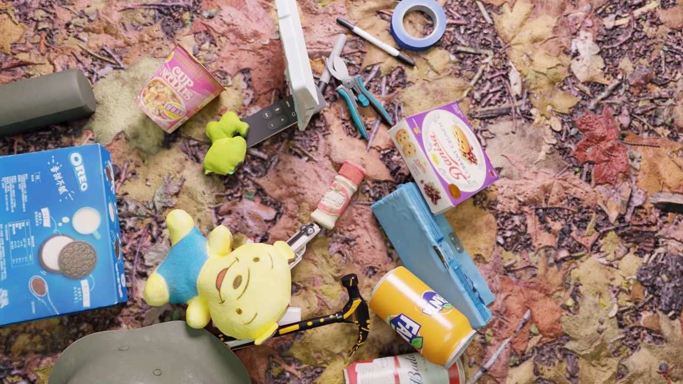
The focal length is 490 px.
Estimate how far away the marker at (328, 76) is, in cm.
79.5
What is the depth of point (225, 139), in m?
0.733
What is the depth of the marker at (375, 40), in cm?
81.3
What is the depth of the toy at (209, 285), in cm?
68.0
